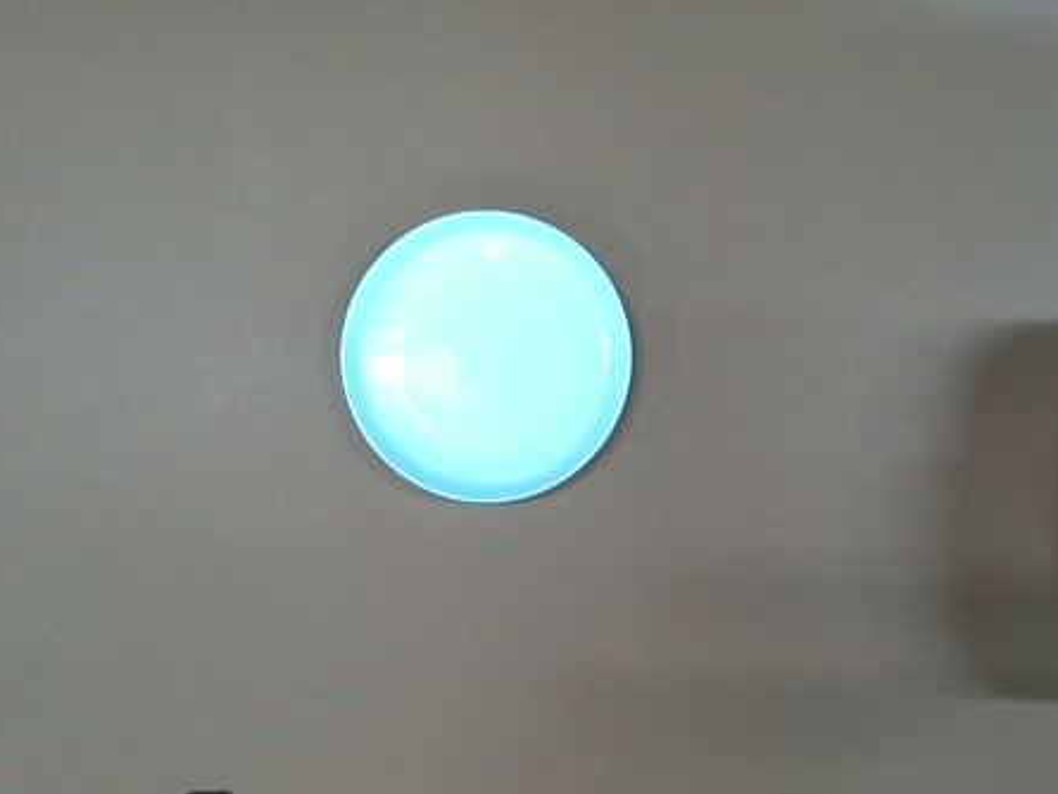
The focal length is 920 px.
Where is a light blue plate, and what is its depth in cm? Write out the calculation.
Pixel: (486, 345)
Endpoints: (341, 357), (631, 357)
Size in the image = 631 - 341 = 290 px
Real size ~ 18.6 cm
Depth = focal length * real size / size in the image = 920 * 18.6 / 290 = 59.0 cm
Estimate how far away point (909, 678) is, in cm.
62.9
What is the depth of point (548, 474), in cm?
60.1
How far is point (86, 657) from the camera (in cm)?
60.9
